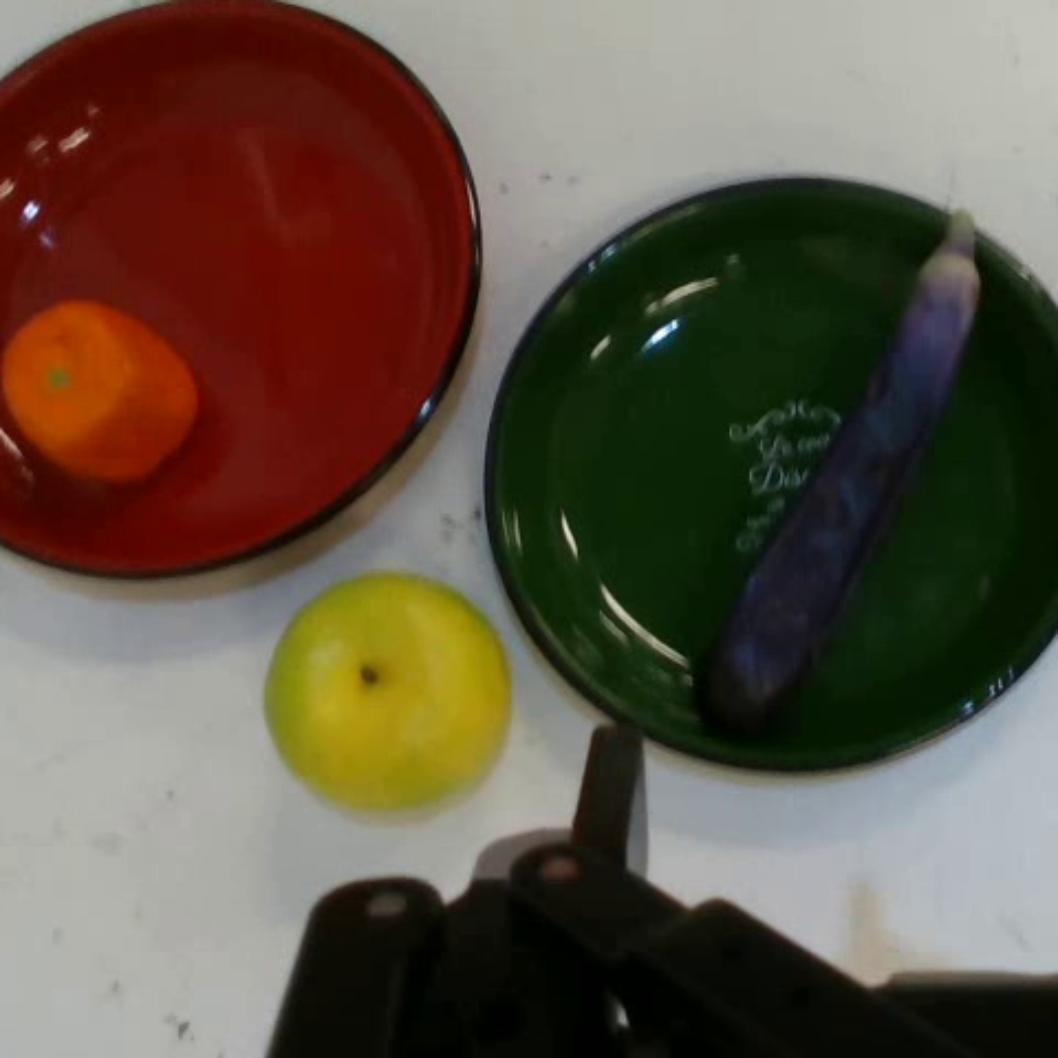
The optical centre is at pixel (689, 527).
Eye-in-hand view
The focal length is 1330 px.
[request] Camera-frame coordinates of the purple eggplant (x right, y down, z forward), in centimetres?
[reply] (3.3, 3.2, 46.1)
